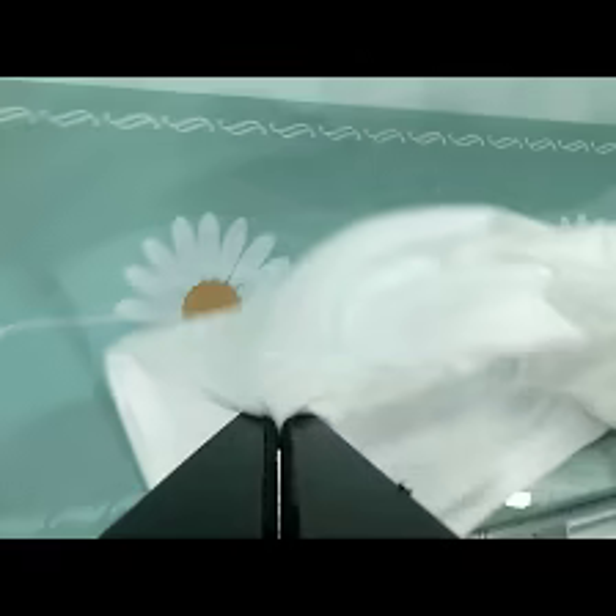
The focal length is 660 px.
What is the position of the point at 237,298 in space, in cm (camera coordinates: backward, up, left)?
(-42.2, 1.3, 3.1)

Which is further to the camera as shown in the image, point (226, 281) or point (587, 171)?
point (587, 171)

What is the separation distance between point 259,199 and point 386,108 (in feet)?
0.378

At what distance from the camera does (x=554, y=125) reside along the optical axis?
0.516 m

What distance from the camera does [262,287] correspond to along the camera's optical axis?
0.429 meters

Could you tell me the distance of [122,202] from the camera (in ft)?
1.282

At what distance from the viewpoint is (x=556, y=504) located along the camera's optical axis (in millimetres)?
549

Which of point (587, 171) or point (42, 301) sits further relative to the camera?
point (587, 171)

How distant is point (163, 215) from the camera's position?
40.1 cm

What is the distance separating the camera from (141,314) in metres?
0.399

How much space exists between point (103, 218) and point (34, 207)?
38 mm

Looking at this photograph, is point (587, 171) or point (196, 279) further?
point (587, 171)

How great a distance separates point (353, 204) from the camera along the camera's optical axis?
1.481ft

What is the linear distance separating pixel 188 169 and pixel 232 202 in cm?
3.4

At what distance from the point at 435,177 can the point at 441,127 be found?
36 millimetres

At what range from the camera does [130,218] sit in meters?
0.393

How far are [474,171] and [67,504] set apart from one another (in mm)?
361

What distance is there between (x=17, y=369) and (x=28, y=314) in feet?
0.105

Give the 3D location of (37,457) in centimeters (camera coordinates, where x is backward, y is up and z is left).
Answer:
(-38.3, -8.1, 14.5)

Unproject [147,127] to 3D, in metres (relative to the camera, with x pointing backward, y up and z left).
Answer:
(-0.394, 0.114, 0.083)

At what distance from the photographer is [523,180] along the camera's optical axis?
20.01 inches
